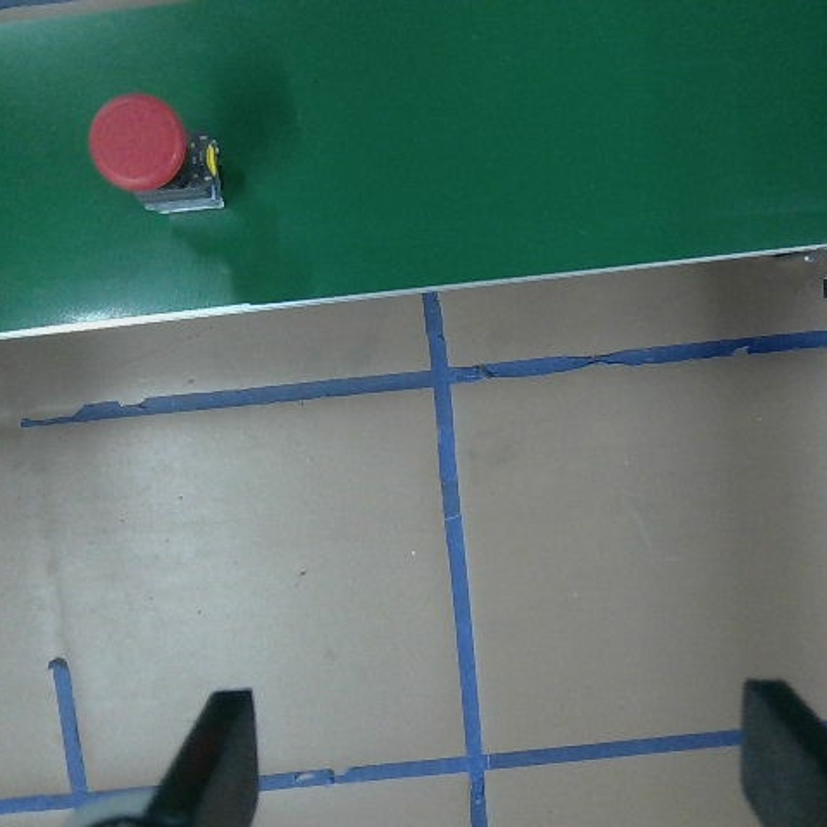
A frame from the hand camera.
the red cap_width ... 39 mm
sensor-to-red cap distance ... 336 mm
